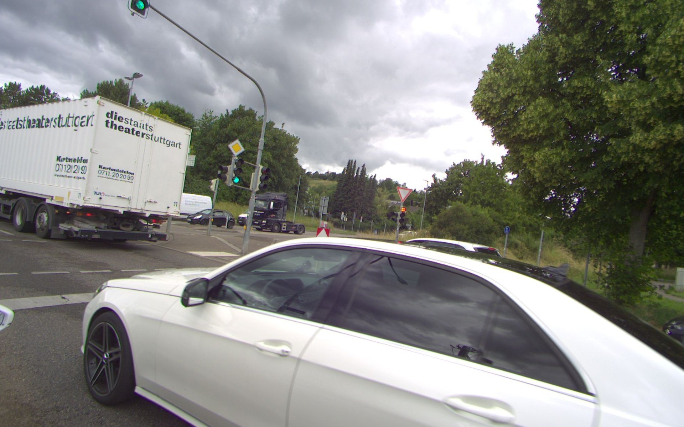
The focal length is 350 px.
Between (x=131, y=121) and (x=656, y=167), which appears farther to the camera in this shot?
(x=131, y=121)

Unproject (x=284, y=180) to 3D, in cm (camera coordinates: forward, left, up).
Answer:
(6214, 1050, 731)

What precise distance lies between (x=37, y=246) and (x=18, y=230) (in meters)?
3.58

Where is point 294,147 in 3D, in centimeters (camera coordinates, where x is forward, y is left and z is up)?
(6063, 843, 1260)

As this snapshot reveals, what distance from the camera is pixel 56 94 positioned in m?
55.8

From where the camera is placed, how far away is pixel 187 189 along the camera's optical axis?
10.4 metres

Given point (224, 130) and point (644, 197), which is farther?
point (224, 130)

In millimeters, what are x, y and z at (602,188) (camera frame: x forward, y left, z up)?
(9891, -7279, 940)

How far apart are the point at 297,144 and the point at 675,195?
190 feet

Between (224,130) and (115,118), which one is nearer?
(115,118)

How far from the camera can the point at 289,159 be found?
6229 cm

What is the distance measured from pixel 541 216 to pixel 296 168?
55.9 metres

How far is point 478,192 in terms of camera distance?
32.9 meters

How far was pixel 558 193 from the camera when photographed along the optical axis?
11245 millimetres

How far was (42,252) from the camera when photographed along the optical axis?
7.93 meters

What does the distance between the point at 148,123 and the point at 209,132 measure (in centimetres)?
5829

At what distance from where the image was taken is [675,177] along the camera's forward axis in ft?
25.4

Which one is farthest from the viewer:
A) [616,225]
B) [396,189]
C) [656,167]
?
[396,189]

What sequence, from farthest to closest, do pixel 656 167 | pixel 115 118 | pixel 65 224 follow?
pixel 65 224, pixel 115 118, pixel 656 167

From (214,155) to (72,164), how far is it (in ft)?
160

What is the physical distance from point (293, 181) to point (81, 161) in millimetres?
54151

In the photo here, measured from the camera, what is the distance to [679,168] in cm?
706

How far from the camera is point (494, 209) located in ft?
108
